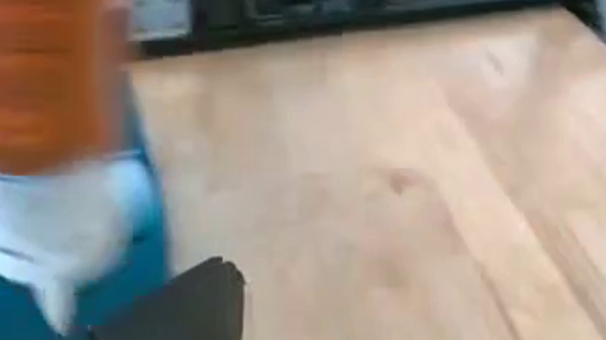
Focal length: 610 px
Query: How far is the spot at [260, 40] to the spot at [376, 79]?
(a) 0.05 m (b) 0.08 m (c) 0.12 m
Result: (c)
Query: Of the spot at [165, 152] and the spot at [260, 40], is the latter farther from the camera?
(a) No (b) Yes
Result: (b)
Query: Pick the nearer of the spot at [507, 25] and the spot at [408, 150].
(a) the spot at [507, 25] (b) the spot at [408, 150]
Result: (b)
